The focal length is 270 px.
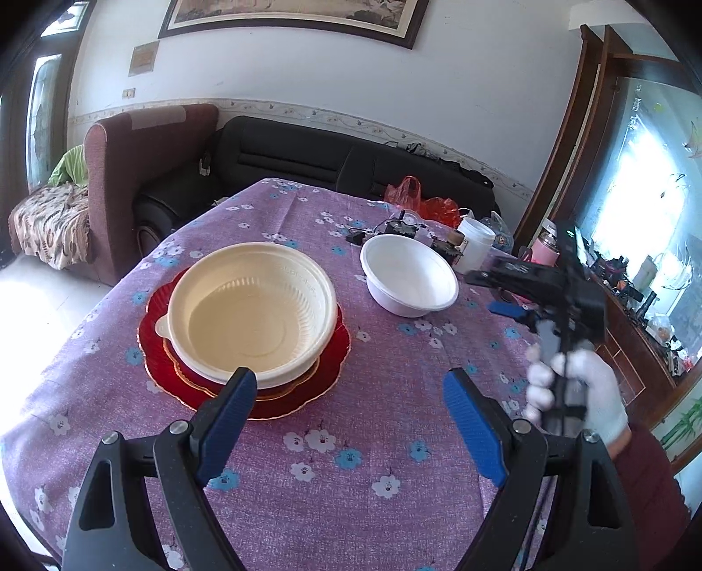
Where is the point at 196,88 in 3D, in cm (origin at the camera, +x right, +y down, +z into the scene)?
(-110.6, -148.0, 126.0)

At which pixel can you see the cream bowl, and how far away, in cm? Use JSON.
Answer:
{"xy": [252, 314], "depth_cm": 24.7}

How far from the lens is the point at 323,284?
239 mm

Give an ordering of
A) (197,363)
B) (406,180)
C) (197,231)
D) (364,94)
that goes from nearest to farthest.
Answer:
(197,363)
(197,231)
(406,180)
(364,94)

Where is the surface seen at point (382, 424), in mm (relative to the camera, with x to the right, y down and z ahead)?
(31, 125, 240)

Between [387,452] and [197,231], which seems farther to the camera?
[197,231]

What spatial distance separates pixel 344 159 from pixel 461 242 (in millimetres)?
1165

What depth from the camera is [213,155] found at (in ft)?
4.337

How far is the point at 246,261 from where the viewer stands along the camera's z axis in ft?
0.824

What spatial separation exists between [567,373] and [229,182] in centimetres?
165.2

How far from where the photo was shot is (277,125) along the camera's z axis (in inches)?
53.01

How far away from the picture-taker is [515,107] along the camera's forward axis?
50.13 inches

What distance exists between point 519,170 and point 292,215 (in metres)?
1.848

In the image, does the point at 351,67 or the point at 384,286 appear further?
the point at 351,67

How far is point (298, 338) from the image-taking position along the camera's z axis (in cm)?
24.0

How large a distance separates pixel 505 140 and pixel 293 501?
210.9 centimetres

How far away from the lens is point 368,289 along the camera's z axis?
0.410m

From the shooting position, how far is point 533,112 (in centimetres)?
126.0

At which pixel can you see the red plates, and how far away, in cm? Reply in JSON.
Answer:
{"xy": [307, 395], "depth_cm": 20.4}
